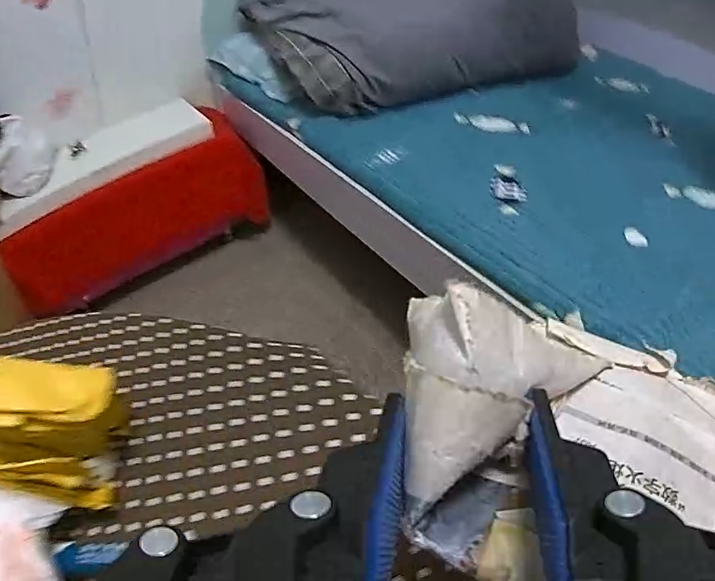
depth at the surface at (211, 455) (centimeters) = 23.0
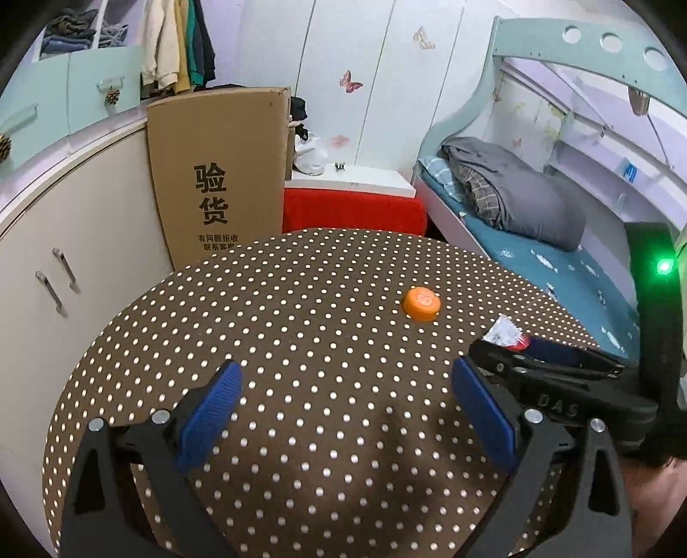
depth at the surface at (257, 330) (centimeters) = 17.5
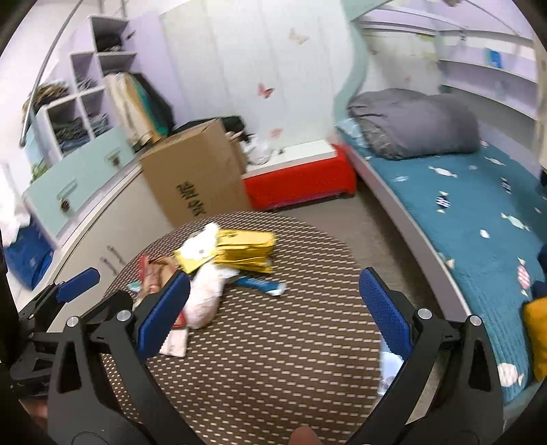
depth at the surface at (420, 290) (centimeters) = 81.3
